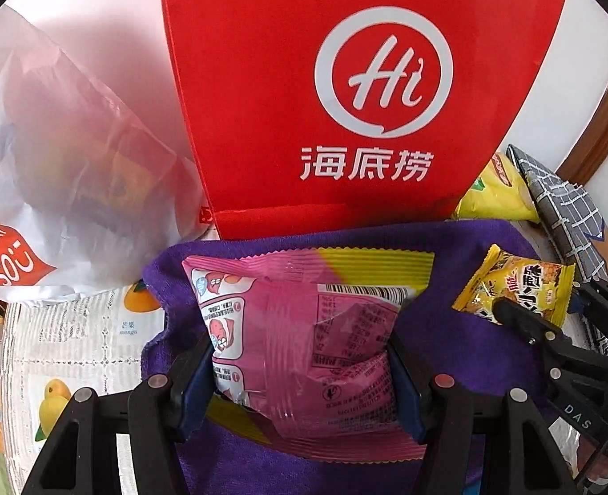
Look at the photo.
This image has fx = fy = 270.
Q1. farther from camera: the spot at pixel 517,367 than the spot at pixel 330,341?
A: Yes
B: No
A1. A

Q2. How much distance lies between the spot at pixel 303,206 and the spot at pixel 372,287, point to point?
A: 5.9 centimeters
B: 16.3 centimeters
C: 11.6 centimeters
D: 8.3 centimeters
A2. C

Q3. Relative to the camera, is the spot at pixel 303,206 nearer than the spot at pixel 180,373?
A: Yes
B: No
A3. B

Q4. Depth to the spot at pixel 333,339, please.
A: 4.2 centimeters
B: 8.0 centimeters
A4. B

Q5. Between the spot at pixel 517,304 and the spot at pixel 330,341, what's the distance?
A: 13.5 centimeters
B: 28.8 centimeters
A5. A

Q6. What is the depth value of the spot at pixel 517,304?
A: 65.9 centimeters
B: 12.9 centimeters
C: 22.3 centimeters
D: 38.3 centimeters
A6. B

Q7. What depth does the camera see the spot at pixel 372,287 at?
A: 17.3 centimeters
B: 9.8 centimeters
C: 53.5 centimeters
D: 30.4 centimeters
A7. B

